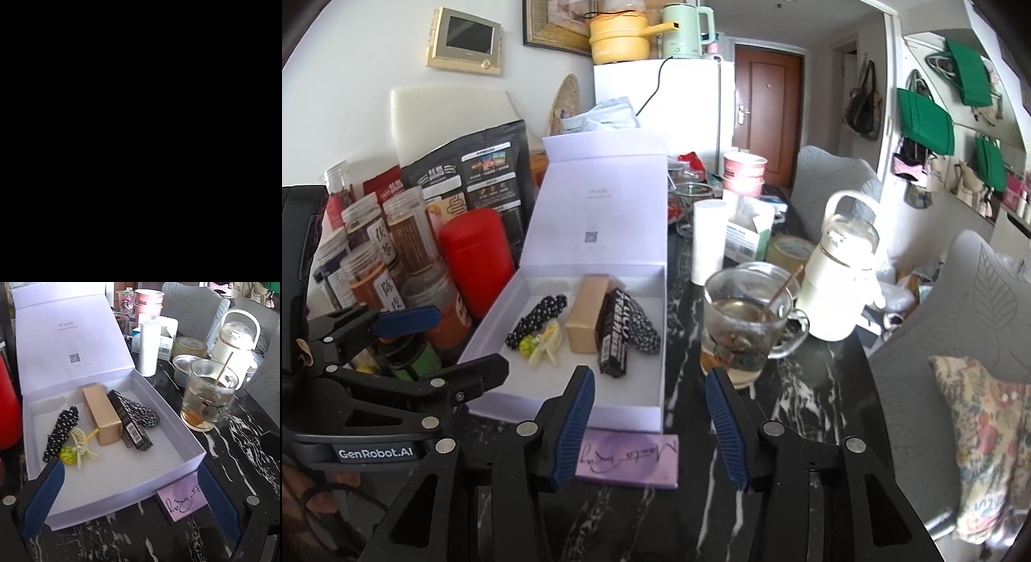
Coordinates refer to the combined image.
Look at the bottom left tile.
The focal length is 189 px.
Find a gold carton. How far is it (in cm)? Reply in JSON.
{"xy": [101, 416], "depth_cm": 28.2}
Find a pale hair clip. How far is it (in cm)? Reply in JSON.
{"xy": [81, 443], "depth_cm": 27.3}
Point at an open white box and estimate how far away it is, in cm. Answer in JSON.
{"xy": [188, 434], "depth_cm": 25.7}
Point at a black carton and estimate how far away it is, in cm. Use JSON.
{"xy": [130, 422], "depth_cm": 29.0}
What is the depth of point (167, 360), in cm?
51.7
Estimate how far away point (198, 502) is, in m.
0.217
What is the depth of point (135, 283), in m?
3.272
